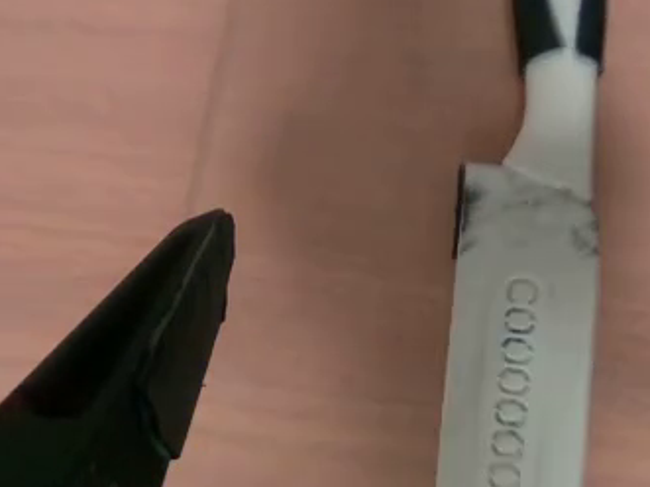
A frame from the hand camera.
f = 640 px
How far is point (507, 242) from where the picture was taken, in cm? 20.0 centimeters
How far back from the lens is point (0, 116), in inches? 10.5 inches
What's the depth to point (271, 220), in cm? 23.7 centimeters
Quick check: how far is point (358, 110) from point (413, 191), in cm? 3.9 centimeters
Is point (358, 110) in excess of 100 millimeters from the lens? Yes
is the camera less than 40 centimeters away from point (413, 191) Yes
